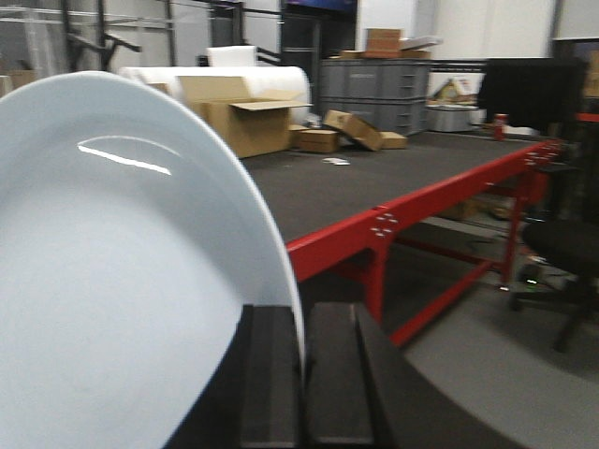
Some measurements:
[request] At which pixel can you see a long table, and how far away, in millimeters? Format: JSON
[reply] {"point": [355, 183], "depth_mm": 1601}
